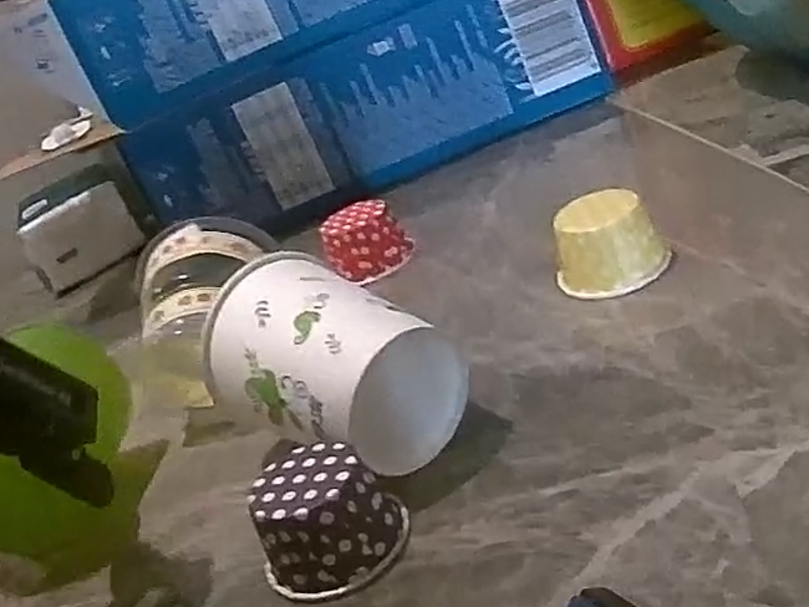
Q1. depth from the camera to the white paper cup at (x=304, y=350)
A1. 30.6 cm

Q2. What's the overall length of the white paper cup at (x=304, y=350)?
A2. 9.8 cm

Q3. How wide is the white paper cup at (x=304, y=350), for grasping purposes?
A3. 5.4 cm

